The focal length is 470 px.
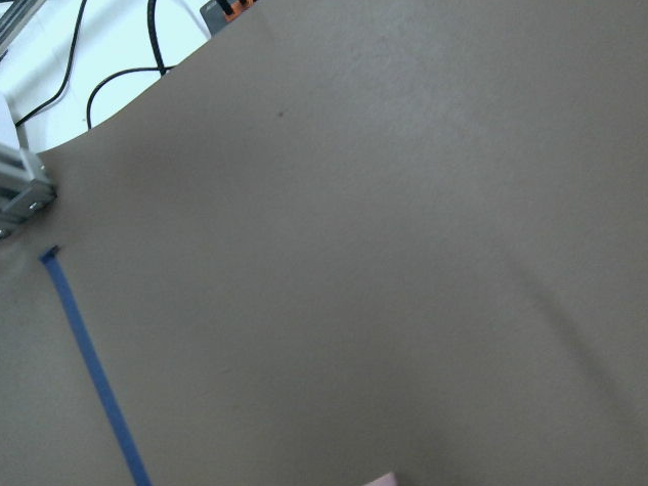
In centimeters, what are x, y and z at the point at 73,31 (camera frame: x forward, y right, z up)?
(51.3, -27.3, 23.1)

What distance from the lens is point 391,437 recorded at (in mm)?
248

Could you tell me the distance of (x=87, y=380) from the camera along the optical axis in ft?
0.997

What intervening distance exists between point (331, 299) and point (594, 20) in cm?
21.0

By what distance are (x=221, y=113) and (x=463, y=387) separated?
22.1cm

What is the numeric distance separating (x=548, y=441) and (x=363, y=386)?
3.66 inches

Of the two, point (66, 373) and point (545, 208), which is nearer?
point (545, 208)

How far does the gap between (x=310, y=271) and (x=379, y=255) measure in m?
0.041

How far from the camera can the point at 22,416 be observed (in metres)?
0.313

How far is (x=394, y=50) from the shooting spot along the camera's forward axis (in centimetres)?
28.5

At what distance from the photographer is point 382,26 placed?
29.0cm

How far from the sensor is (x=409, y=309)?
0.840 ft

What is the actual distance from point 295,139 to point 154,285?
0.423 ft

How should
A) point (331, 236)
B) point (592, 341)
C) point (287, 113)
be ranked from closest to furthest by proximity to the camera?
point (592, 341) < point (331, 236) < point (287, 113)

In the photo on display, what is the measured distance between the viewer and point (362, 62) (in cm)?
28.9

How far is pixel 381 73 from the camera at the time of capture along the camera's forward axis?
0.285 metres

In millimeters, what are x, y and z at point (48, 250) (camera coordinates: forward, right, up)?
(328, -191, -5)

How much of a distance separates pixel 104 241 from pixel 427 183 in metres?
0.213

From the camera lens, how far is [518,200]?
0.251 m

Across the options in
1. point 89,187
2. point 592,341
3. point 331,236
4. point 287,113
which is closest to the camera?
point 592,341

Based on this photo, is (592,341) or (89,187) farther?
(89,187)

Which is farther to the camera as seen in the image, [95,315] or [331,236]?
[95,315]

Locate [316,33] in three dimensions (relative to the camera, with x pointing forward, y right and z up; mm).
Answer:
(301, -5, 134)
